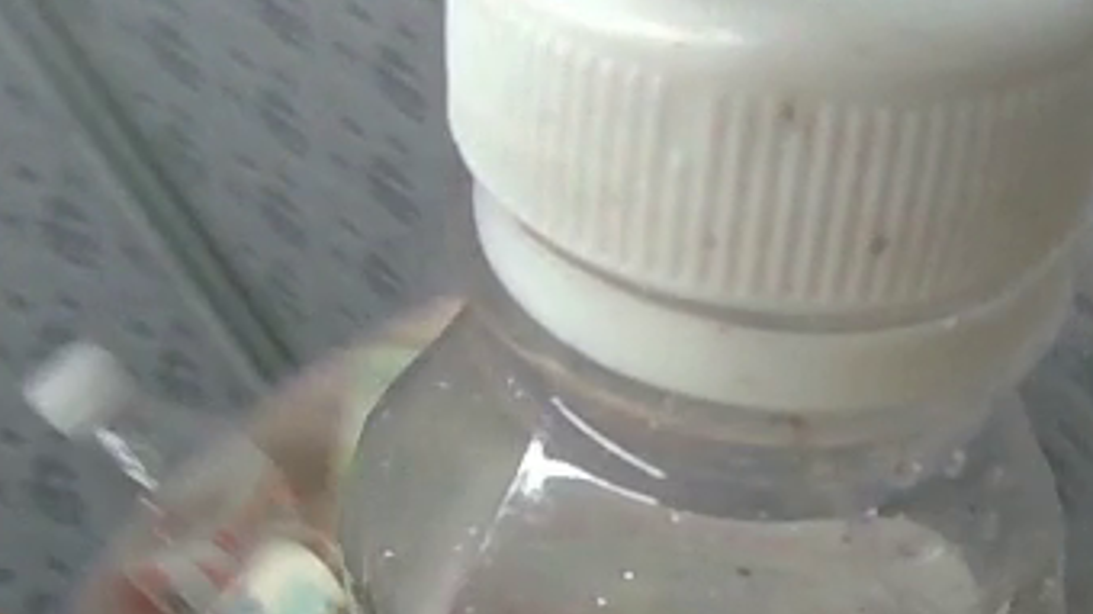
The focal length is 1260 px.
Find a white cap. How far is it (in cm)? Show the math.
Location: (81, 387)
Endpoints: (44, 419), (113, 361)
Apparent size = √((113 - 44)² + (419 - 361)²) = 90 px
Real size ≈ 3.1 cm
Depth = focal length × real size / apparent size = 1260 × 3.1 / 90 = 43.4 cm
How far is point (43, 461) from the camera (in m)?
0.816
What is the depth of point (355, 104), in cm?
77.2
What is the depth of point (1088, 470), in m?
0.677
